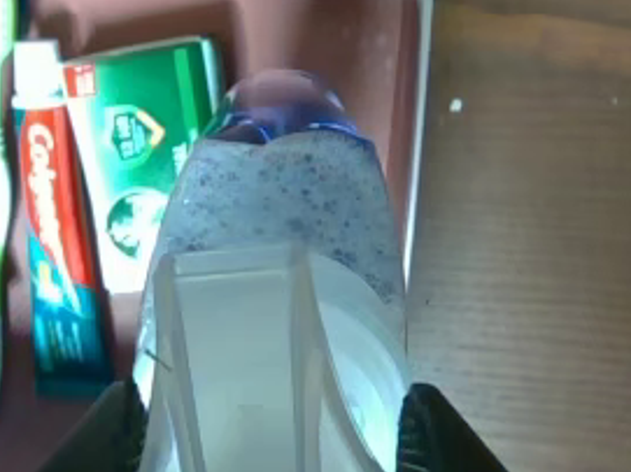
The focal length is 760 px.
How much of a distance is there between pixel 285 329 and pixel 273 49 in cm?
19.7

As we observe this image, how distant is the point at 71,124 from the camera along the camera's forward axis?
0.267 m

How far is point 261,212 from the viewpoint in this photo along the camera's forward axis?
0.401 feet

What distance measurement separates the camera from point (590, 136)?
278 mm

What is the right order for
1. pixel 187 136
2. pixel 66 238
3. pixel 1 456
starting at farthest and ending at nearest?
pixel 1 456, pixel 66 238, pixel 187 136

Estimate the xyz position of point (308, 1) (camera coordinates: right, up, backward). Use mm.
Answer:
(-3, 85, -267)

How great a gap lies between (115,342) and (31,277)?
43mm

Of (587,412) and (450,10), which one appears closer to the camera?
(450,10)

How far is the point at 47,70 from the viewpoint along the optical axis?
26.0 cm

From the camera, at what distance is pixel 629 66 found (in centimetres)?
26.9

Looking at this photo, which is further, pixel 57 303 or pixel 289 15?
pixel 57 303

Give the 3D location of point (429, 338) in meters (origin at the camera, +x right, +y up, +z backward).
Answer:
(0.045, -0.040, -0.306)

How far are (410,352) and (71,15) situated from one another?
186 mm

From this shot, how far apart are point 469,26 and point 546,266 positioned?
0.096m

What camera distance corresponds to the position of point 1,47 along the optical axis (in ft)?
0.856

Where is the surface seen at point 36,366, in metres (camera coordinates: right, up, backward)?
(-0.115, -0.053, -0.311)

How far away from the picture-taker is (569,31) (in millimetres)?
267

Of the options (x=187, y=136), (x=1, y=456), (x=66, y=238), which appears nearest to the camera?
(x=187, y=136)

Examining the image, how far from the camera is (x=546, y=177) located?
28.4 cm

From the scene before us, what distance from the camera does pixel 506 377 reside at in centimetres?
30.9

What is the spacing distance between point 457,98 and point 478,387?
0.381ft

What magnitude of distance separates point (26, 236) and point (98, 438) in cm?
22.6

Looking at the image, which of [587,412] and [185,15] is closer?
[185,15]
